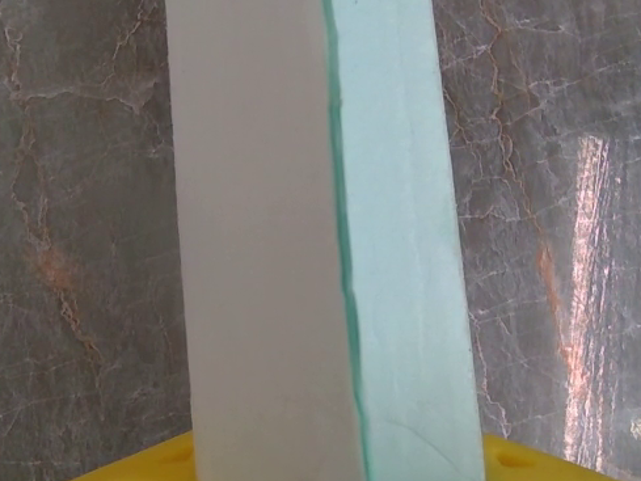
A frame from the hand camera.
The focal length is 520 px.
Input: What's the depth of the spot at 585,313 in this frame?
(A) 12.2 centimeters
(B) 17.3 centimeters
(C) 6.0 centimeters
(D) 8.6 centimeters
Output: (B)
Input: How far into the scene is the spot at 180,393, counting from the camera?
(A) 8.4 centimeters
(B) 11.9 centimeters
(C) 24.1 centimeters
(D) 17.0 centimeters
Output: (D)
Input: Please compute the straight-line distance between the spot at 68,93 and the spot at 585,313.
(A) 12.8 centimeters
(B) 8.3 centimeters
(C) 19.6 centimeters
(D) 5.4 centimeters
Output: (C)
Input: Which is nearer in depth, the spot at 632,357 or the spot at 396,72?
(A) the spot at 632,357
(B) the spot at 396,72
Output: (B)
